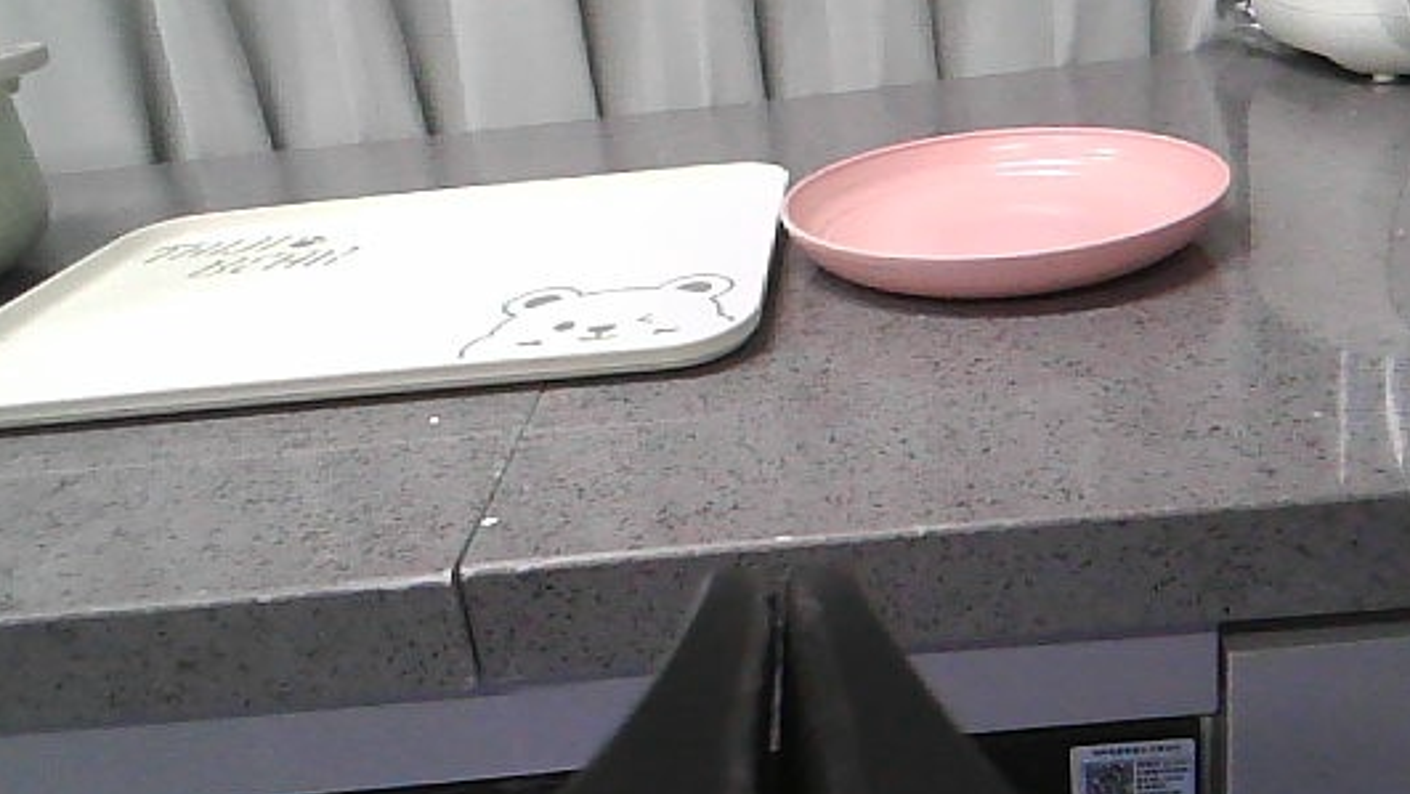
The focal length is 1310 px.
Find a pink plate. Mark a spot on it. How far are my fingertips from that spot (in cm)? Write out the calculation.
Where the fingertips would meet: pixel (784, 664), depth ≈ 12.0 cm
Pink plate: pixel (991, 211), depth ≈ 63.4 cm
Ahead = object depth - fingertip depth = 63.4 - 12.0 = 51.4 cm
Right of the fingertips ≈ 10.0 cm
Down from the fingertips ≈ -9.1 cm
Straight-line distance = √(ahead² + right² + down²) = √(51.4² + 10.0² + (-9.1)²) = 53.1 cm
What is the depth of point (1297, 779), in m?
0.42
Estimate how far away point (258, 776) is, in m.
0.43
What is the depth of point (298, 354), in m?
0.57
